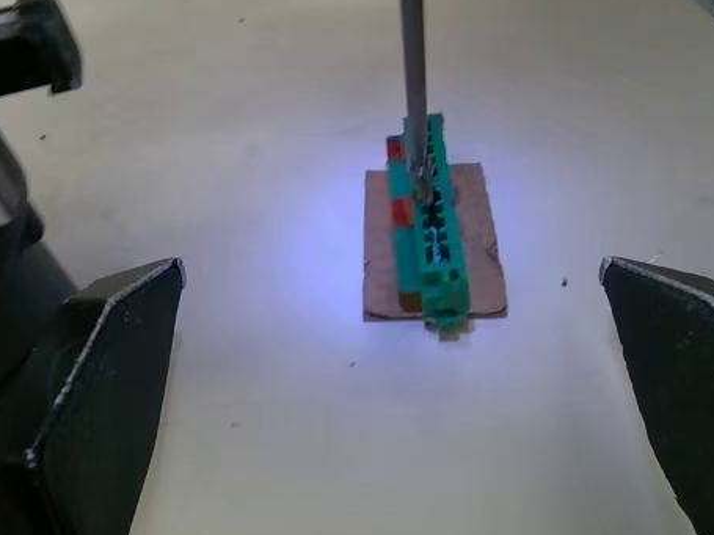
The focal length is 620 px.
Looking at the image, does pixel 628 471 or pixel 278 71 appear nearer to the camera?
pixel 628 471

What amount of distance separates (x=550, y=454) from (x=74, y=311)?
7.9cm

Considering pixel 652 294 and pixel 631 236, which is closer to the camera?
pixel 652 294

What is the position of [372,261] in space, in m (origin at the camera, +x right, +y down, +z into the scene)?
(0.003, -0.001, 0.127)

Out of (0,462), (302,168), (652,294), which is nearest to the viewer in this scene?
(0,462)

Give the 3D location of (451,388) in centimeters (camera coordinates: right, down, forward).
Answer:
(1.7, 2.2, 11.5)

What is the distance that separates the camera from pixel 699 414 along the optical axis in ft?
0.250

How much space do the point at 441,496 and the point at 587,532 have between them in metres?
0.023

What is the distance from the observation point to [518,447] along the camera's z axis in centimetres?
10.8

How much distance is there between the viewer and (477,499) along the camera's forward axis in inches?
4.07

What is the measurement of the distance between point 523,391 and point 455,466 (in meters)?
0.019

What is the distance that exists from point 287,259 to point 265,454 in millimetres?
43

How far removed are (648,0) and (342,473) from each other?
0.539 feet

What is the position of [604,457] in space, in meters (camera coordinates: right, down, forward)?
(0.042, 0.032, 0.105)

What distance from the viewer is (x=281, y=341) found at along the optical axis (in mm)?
121

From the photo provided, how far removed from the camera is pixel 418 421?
11.1 centimetres

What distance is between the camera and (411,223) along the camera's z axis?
0.395ft

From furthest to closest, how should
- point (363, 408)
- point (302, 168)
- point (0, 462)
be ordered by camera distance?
point (302, 168) > point (363, 408) > point (0, 462)

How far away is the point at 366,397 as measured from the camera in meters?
0.114

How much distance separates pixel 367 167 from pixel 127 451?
89 mm

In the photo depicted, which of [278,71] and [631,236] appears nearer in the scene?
[631,236]

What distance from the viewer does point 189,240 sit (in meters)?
0.139

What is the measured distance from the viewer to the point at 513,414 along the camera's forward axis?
0.365 ft
